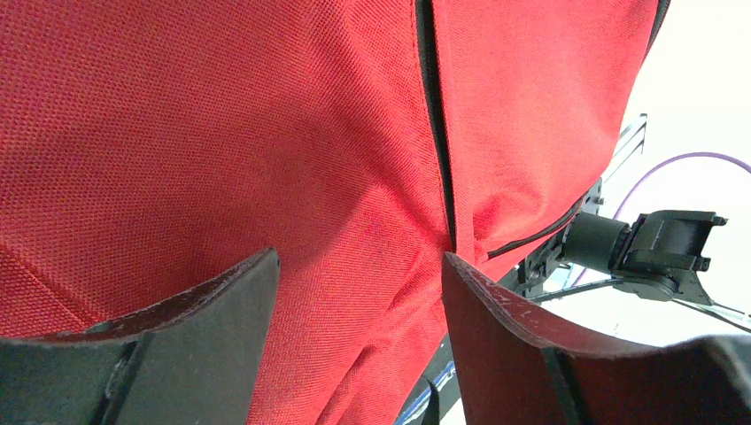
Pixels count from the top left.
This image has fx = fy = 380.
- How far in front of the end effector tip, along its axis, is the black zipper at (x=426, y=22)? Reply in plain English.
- Measured along the approach axis, the fingertips are short of the black zipper at (x=426, y=22) by 0.071 meters.
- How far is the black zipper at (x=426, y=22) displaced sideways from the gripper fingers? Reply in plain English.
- The lateral offset of the black zipper at (x=426, y=22) from the gripper fingertips is 0.026 meters to the right.
